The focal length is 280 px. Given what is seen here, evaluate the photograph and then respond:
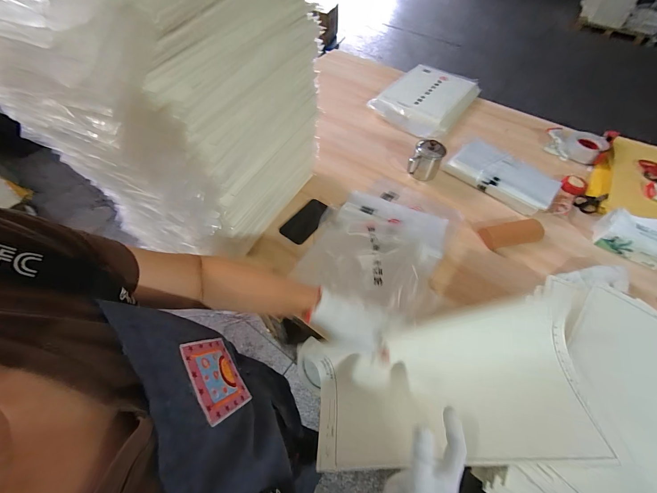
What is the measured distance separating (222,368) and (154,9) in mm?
363

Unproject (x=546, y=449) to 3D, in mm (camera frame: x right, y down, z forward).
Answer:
(266, 248, 337)

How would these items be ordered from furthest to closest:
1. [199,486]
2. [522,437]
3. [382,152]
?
1. [382,152]
2. [522,437]
3. [199,486]

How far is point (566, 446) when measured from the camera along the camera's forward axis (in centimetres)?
33.3

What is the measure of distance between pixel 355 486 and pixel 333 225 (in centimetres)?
102.4

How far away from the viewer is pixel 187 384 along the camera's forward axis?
0.835 feet

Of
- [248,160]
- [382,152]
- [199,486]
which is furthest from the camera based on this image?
[382,152]

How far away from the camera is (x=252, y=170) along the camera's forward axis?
1.742 feet

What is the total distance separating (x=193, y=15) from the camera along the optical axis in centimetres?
29.9

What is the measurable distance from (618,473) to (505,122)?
1.10m

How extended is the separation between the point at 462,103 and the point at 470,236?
65.4 centimetres

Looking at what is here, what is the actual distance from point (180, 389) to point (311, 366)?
2.989ft

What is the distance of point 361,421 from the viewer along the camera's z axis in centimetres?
41.9

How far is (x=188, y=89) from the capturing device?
0.34 metres

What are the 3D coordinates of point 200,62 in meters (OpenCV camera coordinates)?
(-0.155, -0.222, 0.334)

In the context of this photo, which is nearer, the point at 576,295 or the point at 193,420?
the point at 193,420

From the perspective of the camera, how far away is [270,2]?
41.8 cm

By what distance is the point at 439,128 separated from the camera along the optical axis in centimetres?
100.1

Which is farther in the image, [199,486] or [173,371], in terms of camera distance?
[173,371]

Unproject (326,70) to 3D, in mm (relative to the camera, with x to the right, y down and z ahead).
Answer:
(-7, -830, 1302)

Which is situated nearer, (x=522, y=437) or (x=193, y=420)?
(x=193, y=420)

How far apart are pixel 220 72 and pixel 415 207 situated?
0.60 meters

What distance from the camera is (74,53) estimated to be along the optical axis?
0.769 ft
